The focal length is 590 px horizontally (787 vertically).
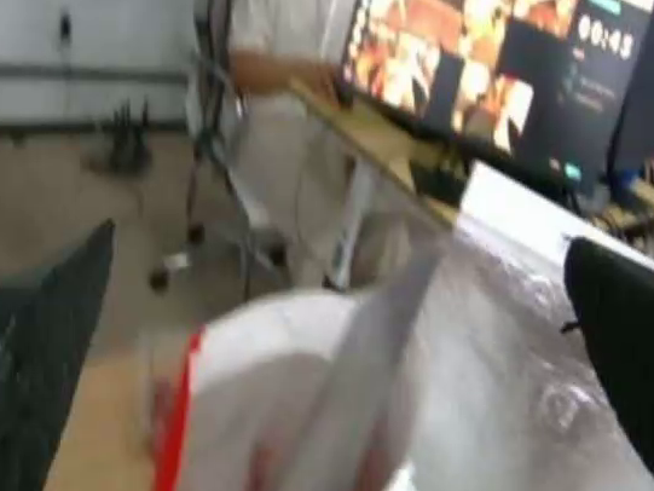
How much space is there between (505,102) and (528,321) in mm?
1129

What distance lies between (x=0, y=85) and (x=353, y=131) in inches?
73.64

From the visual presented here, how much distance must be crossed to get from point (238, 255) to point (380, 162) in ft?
4.261

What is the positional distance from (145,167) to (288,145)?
128.2 cm

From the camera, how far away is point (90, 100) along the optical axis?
9.385 feet

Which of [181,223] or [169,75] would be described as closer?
[181,223]

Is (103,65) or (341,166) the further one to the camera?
(103,65)

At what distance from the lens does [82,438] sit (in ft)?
1.820

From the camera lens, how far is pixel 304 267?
1967 millimetres

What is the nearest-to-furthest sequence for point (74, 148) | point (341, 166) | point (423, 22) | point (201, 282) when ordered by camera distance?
point (423, 22) → point (341, 166) → point (201, 282) → point (74, 148)

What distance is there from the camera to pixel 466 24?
1.310 meters

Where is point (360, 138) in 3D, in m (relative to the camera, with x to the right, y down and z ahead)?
(0.083, -0.201, 1.478)

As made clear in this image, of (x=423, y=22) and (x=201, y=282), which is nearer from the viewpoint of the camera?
(x=423, y=22)

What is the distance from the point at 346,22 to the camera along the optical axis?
6.374 ft

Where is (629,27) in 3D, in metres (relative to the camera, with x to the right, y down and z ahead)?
(0.665, -0.361, 1.332)

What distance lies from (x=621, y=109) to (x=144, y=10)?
7.522ft

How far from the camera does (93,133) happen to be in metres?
2.964

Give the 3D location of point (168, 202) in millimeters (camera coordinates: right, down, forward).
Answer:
(-746, -153, 2728)

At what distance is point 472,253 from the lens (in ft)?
1.093

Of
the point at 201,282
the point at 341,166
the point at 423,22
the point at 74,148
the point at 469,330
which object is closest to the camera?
the point at 469,330

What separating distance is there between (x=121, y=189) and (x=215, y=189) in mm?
457

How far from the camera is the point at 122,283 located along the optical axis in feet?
7.154

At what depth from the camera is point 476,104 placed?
135.2 centimetres
